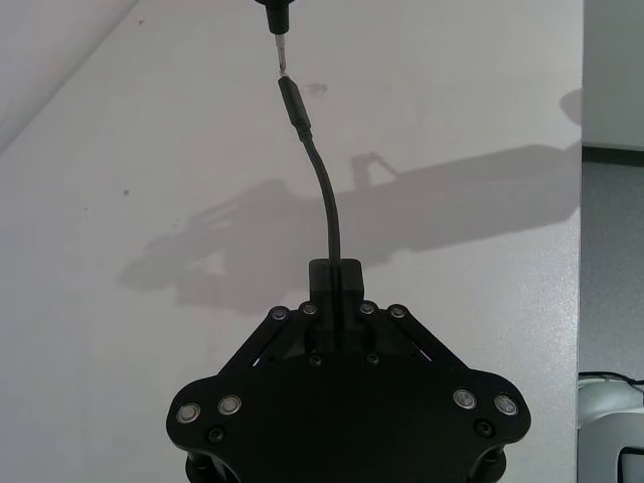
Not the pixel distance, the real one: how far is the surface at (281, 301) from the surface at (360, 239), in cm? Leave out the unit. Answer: 6.8
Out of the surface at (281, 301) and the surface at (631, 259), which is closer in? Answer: surface at (281, 301)
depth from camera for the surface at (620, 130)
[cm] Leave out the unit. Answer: 90.9
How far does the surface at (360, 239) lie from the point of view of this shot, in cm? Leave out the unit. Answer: 26.9
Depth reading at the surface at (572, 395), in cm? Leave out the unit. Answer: 20.0
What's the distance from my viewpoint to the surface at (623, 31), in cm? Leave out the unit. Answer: 71.8
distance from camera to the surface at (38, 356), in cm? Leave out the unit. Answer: 29.0
